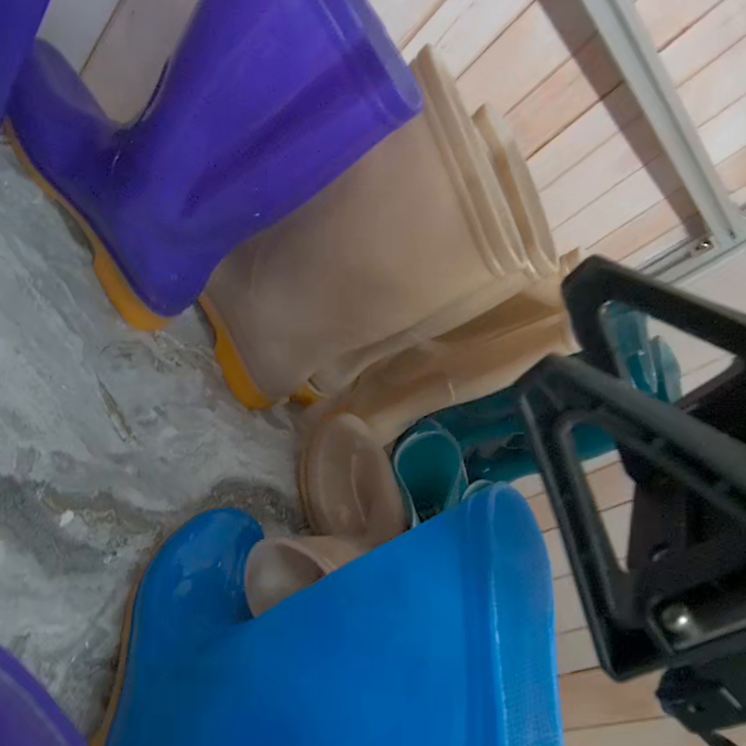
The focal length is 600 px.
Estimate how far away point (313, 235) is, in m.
0.464
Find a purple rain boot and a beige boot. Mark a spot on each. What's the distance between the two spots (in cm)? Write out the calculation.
Purple rain boot: pixel (284, 90), depth ≈ 34.4 cm
Beige boot: pixel (403, 246), depth ≈ 41.6 cm
Difference in the image plane ≈ 10.0 cm
Depth difference = 41.6 - 34.4 = 7.2 cm
Distance = √(difference in the image plane² + depth difference²) = √(10.0² + 7.2²) = 12.3 cm
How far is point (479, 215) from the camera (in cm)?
38.5
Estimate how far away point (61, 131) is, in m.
0.450
